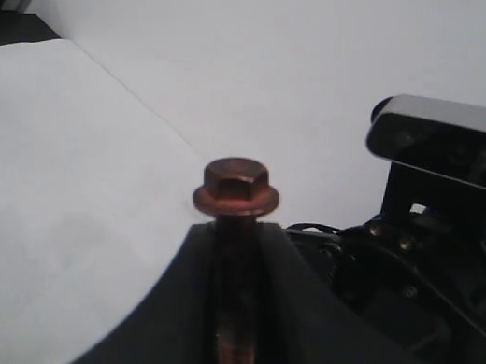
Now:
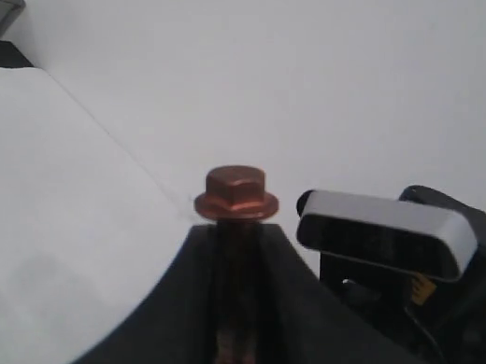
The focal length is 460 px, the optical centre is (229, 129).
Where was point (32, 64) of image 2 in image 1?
[58, 35]
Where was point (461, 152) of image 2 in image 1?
out of view
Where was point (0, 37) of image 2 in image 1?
[25, 10]
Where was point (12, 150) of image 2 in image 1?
[41, 126]
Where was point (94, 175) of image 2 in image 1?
[126, 145]
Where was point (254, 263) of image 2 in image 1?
on the gripper
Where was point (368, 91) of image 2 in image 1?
[407, 37]
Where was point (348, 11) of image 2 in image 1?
out of view
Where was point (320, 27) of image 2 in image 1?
out of view
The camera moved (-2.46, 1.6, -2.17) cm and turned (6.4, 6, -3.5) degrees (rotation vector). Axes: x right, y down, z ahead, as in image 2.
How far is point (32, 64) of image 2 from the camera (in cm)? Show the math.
In image 1: (58, 35)
Lens distortion: small
Corrected for the turn = (58, 35) rotated by (-6.4, -6, 3.5) degrees = (9, 73)
Shift in x = 9 - 32 = -23 px
Pixels from centre = 9 - 229 = -220 px
Depth = (focal length · move right - pixels from centre · move ahead) / shift = (460 · (-2.46) - (-220) · (-2.17)) / (-23) = (-1131.6 - 477.4) / (-23) = -1609 / (-23) = 70.0 cm
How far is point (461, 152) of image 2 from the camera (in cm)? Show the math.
In image 1: out of view, so can't triangulate
Estimated depth ≈ 60.9 cm
